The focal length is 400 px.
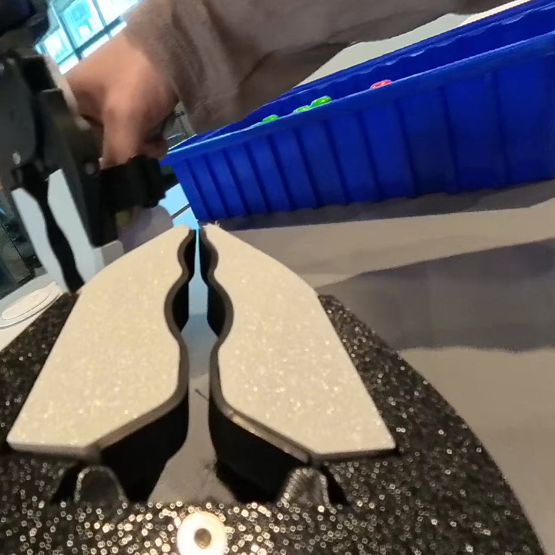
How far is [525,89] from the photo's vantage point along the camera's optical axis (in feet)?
1.012

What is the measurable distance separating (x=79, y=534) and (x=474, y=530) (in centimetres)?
5.2

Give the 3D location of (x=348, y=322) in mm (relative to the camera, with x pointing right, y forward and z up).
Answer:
(14, 94, -9)

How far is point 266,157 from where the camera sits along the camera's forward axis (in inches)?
17.06

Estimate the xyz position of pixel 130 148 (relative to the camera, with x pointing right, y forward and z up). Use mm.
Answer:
(-79, 199, 69)

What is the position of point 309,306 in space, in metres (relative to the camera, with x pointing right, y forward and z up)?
(0.006, 0.096, -0.006)

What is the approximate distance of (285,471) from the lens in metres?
0.071

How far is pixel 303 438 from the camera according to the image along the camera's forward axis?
6.9 centimetres

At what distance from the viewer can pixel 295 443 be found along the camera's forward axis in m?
0.068

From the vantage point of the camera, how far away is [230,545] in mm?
51

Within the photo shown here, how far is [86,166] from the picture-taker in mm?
170

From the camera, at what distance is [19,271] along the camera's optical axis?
327.5 centimetres

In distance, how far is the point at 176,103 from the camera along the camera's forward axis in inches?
8.60
